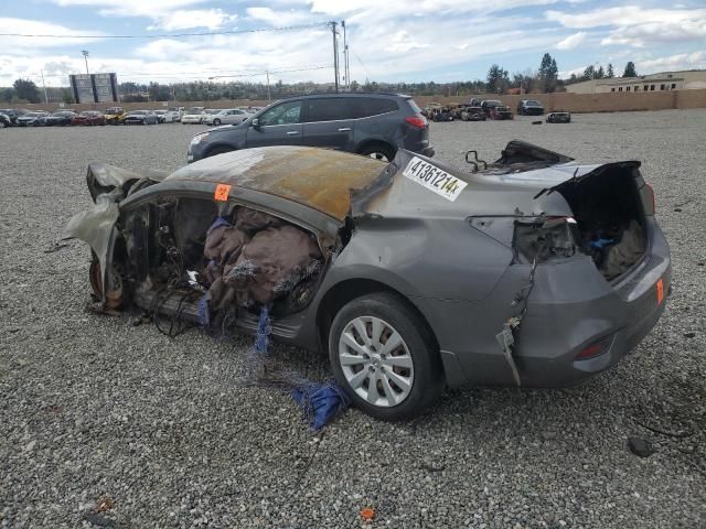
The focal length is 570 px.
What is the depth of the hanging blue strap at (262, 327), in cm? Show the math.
Opposite edges: (266, 307), (259, 354)
Physical size ≈ 30.4 cm
Size in the image = √((266 − 259)² + (354 − 307)²) = 48 px
Depth = focal length × physical size ÷ size in the image = 570 × 30.4 ÷ 48 = 361.0 cm
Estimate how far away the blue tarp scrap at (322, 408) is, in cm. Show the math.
Opposite edges: (296, 385), (321, 429)
Physical size ≈ 28.5 cm
Size in the image = √((321 − 296)² + (429 − 385)²) = 51 px
Depth = focal length × physical size ÷ size in the image = 570 × 28.5 ÷ 51 = 318.5 cm
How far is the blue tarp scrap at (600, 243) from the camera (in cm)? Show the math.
Opposite edges: (589, 242), (614, 242)
Physical size ≈ 14.0 cm
Size in the image = 614 − 589 = 25 px
Depth = focal length × physical size ÷ size in the image = 570 × 14.0 ÷ 25 = 319.2 cm
